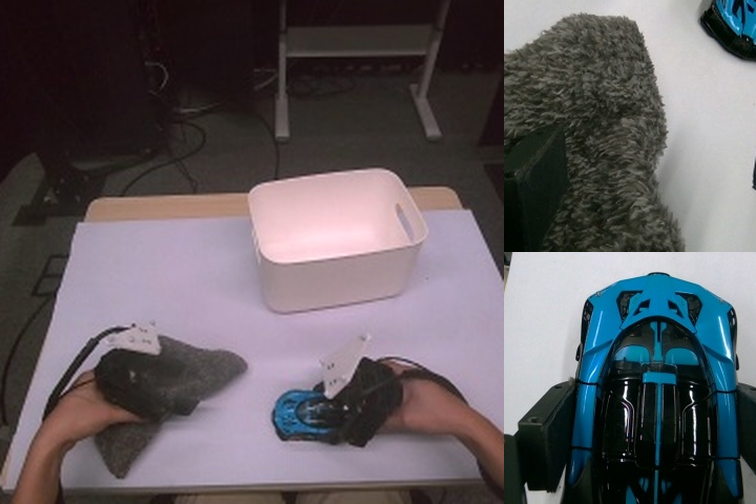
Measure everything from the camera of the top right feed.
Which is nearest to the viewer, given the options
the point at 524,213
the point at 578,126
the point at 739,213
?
the point at 524,213

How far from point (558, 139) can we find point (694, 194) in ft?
0.296

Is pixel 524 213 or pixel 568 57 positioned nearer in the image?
pixel 524 213

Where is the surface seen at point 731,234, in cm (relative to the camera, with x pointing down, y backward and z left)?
(5.5, -14.3, -5.1)

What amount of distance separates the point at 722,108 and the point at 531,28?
12.8 centimetres

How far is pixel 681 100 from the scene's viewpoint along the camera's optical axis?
0.173 meters

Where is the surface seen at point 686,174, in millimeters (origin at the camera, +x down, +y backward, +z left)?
(26, -153, -30)

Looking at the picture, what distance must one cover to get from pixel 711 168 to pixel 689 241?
0.042 m

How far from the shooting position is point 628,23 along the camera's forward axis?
0.147 metres

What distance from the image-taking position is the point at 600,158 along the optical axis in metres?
0.112

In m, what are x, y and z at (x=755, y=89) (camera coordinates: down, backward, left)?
(-0.025, -0.189, -0.084)

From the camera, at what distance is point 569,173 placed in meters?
0.107

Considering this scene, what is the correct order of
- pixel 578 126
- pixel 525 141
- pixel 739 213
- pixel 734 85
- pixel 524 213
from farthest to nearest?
pixel 734 85, pixel 739 213, pixel 578 126, pixel 525 141, pixel 524 213

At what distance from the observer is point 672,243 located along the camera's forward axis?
0.281 feet

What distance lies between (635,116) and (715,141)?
2.71 inches

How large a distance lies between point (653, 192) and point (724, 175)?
75 millimetres

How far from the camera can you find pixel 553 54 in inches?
4.01

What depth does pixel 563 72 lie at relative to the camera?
0.102 m

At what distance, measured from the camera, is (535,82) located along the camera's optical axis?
0.095m

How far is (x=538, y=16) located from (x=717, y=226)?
0.161 m

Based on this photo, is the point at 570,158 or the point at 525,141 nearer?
the point at 525,141

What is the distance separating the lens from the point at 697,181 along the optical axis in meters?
0.152

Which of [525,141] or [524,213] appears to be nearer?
[524,213]
